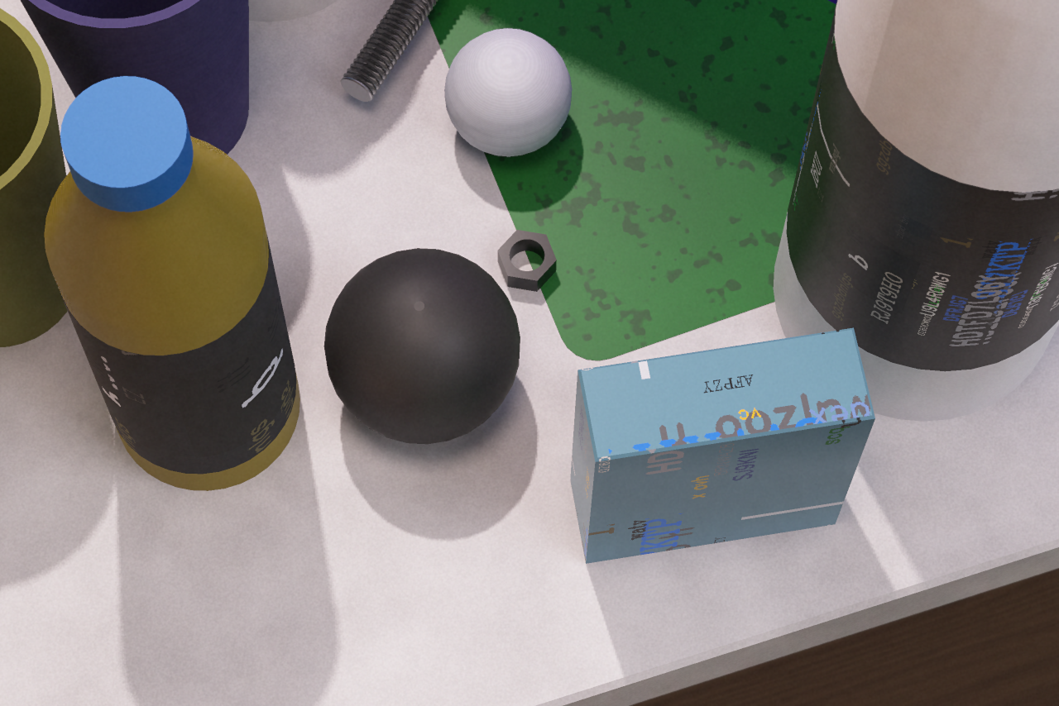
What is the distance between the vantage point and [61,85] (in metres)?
0.785

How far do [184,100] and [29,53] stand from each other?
6.6 centimetres

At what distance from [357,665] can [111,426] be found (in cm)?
10.7

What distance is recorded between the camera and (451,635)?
2.345ft

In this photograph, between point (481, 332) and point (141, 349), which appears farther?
point (481, 332)

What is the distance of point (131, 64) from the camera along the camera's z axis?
0.689 m

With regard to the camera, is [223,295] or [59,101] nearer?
[223,295]

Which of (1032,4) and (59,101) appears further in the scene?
(59,101)

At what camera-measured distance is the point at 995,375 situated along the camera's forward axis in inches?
28.26

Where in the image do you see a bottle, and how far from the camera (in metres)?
(171,288), 0.611 metres

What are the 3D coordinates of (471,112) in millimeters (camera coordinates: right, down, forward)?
(-18, -74, 747)

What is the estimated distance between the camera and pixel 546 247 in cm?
75.4

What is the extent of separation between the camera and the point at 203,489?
73.1 cm

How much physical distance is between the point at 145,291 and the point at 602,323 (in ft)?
0.611

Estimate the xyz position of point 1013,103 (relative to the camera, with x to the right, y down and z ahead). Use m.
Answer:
(0.111, -0.057, 0.560)

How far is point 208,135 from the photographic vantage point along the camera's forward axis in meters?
0.751

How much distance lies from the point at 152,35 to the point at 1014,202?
240mm

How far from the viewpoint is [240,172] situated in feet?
2.073

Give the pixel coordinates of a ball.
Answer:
(508,92)
